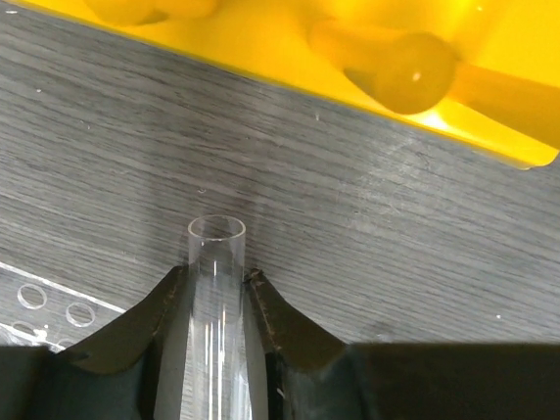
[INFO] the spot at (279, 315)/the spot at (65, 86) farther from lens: the spot at (65, 86)
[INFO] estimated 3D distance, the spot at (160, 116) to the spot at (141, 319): 0.064 m
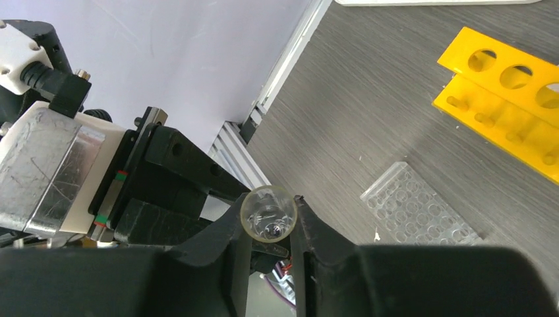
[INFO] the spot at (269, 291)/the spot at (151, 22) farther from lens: the spot at (269, 291)
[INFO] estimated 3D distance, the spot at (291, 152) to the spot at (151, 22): 0.318 m
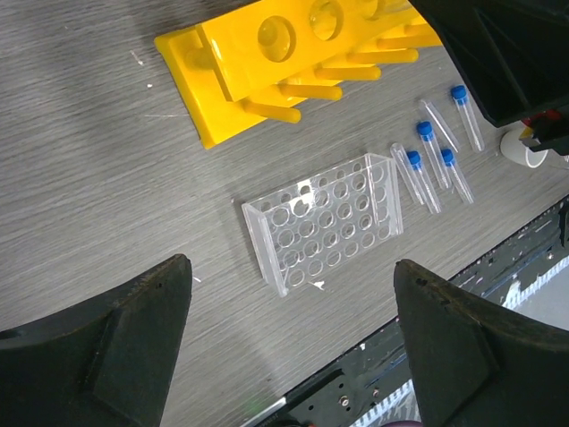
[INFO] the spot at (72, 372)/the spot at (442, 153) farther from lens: the spot at (442, 153)
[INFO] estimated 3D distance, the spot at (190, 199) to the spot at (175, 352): 0.174 m
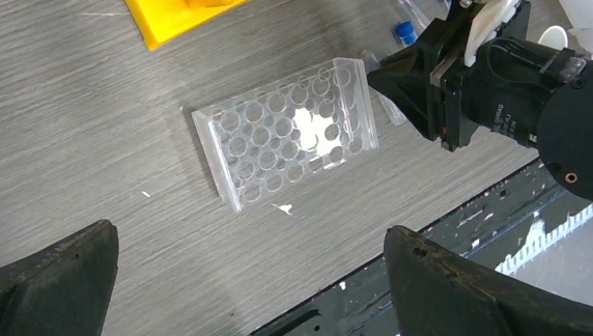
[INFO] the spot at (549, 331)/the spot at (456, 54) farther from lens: the spot at (456, 54)
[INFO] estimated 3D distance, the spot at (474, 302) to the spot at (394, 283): 0.051 m
